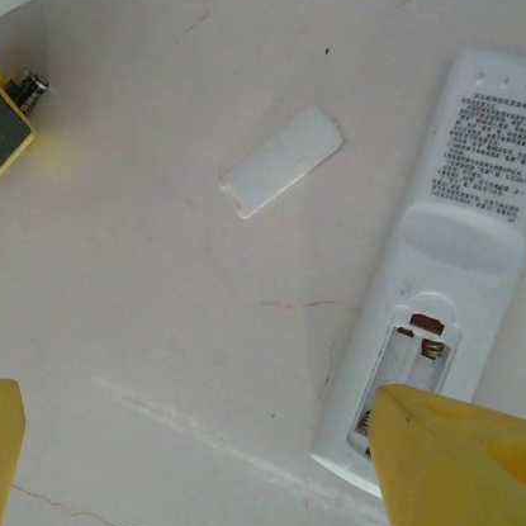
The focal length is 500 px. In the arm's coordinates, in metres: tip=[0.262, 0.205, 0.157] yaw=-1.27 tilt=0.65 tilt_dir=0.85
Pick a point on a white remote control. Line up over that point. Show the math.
White remote control: at (477, 214)
Spot straight below the gripper: (311, 324)
Offset right in the picture: about 0.065 m
Offset up in the picture: about 0.046 m
Picture right, in the arm's axes = (cos(yaw), sin(yaw)) = (cos(-1.27), sin(-1.27)) = (0.296, -0.955)
Picture up, in the arm's axes = (-sin(yaw), cos(yaw)) = (0.955, 0.296)
Move = offset right * picture right + offset up * picture up = 0.065 * (0.296, -0.955) + 0.046 * (0.955, 0.296) = (0.063, -0.048) m
Target = tip + move = (0.262, 0.205) + (0.063, -0.048) = (0.325, 0.157) m
Distance to move = sqrt(0.063^2 + (-0.048)^2) = 0.079 m
Lined up before the move (within 0.02 m)? 0.079 >= 0.02, so no
